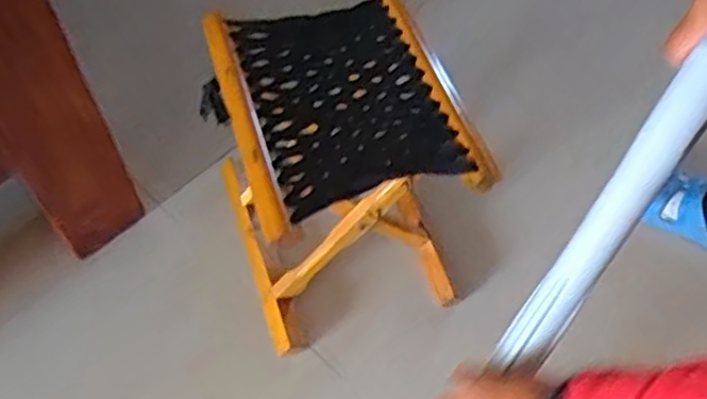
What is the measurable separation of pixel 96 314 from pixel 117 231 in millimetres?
125

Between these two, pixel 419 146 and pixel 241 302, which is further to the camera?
pixel 241 302

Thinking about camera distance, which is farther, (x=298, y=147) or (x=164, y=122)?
(x=164, y=122)

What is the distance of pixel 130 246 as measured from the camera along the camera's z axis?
1068 millimetres

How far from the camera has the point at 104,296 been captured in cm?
104.1

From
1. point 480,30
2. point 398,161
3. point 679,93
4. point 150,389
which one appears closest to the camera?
point 679,93

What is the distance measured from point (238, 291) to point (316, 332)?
0.490ft

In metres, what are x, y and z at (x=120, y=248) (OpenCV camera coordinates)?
(-0.348, 0.073, 1.064)

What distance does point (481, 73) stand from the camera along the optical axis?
4.245ft

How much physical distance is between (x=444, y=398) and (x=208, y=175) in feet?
2.212

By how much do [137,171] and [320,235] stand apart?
0.302m

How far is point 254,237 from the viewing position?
1.010 metres

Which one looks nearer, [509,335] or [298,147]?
[509,335]

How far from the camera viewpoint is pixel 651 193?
1.635 feet

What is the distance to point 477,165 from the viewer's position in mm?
750

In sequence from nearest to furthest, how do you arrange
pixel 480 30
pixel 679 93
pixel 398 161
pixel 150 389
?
pixel 679 93, pixel 398 161, pixel 150 389, pixel 480 30

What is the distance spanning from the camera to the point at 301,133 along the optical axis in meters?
0.780

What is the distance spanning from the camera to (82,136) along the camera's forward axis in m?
0.947

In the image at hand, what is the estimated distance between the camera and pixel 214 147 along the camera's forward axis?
44.20 inches

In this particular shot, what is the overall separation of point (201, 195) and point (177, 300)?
166mm

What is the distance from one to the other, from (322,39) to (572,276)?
47.8 cm

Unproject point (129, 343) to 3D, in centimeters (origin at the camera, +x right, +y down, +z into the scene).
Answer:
(-32.1, 20.5, 101.9)

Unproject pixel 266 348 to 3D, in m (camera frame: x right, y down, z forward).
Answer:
(-0.123, 0.209, 1.005)
